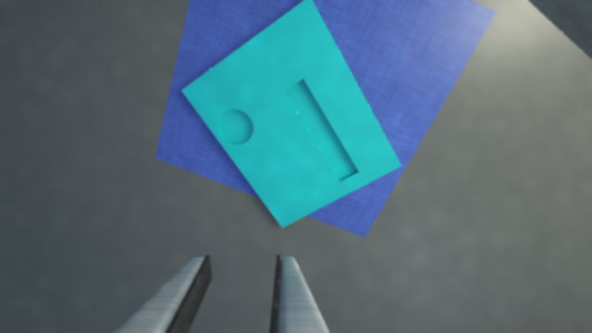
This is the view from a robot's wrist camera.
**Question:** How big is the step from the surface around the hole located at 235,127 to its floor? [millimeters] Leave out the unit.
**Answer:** 7

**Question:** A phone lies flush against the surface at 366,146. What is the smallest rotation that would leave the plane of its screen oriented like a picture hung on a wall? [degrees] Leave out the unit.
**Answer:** 90

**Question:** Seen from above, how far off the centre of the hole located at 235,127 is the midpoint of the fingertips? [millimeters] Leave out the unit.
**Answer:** 61

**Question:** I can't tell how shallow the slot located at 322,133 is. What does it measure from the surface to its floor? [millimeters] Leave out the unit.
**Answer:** 8

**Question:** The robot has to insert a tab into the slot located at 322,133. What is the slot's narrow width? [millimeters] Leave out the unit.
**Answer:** 24

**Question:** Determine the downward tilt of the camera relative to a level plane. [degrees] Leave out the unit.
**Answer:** 69

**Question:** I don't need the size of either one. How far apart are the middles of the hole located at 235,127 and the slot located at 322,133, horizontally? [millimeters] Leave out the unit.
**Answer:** 96

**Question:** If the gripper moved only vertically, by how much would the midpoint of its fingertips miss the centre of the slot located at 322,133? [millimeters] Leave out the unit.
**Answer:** 36

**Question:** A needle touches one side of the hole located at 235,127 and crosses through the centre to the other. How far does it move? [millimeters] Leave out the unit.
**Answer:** 40

